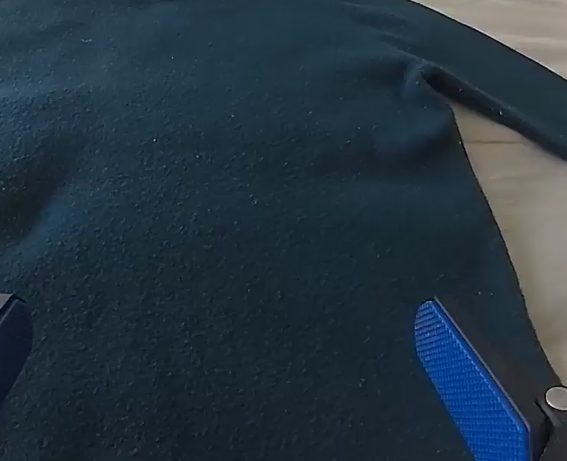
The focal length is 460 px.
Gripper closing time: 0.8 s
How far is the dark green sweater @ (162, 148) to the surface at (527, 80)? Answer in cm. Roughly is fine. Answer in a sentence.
The real-world distance between the dark green sweater @ (162, 148) and the surface at (527, 80) is approximately 33 cm.
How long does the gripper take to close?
The gripper takes 0.8 s to close.
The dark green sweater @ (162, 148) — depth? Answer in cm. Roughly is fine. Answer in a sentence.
The distance from the camera to the dark green sweater @ (162, 148) is 26 cm.
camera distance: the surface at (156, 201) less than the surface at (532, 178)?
yes
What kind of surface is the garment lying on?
A beige surface
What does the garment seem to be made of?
It seems to be made of a soft, slightly fuzzy fabric, like fleece or wool.
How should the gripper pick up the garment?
Pinch a fold of the fabric gently and lift slowly so it doesn't stretch or snag.
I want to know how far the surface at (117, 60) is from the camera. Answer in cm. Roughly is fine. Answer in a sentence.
The distance from the camera to the surface at (117, 60) comes out to 30 cm.
